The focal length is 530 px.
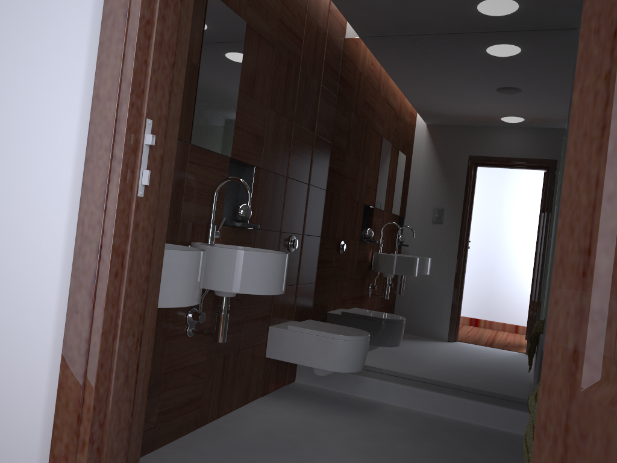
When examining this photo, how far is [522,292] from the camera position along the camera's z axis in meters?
3.12

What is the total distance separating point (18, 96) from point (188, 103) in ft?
3.66

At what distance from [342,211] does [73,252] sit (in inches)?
108

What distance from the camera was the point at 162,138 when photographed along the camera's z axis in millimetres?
976

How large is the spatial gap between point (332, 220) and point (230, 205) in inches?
40.1

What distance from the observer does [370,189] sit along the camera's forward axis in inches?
138

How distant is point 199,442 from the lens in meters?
2.34

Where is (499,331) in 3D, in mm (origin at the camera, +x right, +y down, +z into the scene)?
(1132, 590, 3162)

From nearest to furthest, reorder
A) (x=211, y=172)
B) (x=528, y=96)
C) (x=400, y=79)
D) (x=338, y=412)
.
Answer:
(x=211, y=172) < (x=338, y=412) < (x=528, y=96) < (x=400, y=79)

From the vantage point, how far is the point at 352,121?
3.58m

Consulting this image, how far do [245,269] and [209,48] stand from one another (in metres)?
0.95

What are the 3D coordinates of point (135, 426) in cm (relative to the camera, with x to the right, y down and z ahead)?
(-34, 38, 104)

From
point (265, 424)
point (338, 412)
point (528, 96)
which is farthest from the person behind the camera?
point (528, 96)

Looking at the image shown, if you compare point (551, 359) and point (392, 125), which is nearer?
point (551, 359)

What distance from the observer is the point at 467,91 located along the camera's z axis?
10.8 ft

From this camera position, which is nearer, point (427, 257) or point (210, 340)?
point (210, 340)

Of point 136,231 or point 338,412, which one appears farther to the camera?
point 338,412

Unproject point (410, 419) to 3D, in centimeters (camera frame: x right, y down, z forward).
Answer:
(57, 105, 299)

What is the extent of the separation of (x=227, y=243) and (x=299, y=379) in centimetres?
132

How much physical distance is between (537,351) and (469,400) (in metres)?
0.49

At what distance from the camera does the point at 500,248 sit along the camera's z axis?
3184mm

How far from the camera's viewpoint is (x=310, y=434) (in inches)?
102

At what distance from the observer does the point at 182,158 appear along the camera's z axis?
217 centimetres
